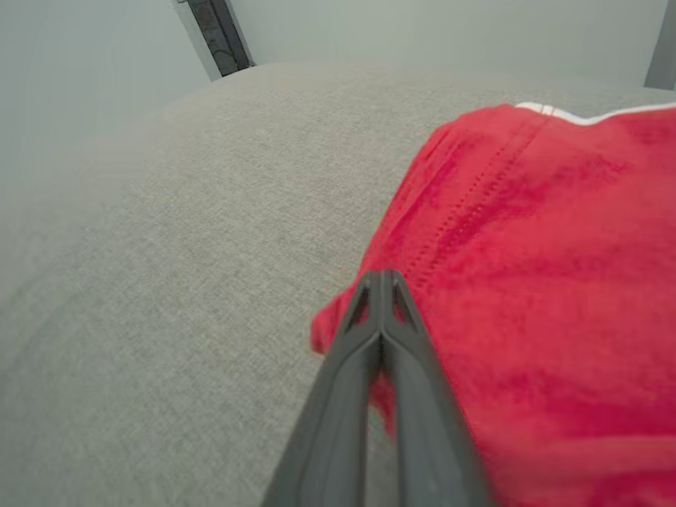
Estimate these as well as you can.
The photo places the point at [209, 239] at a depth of 21 cm.
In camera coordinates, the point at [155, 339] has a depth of 17 cm.
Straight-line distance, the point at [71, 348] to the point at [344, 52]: 78 cm.
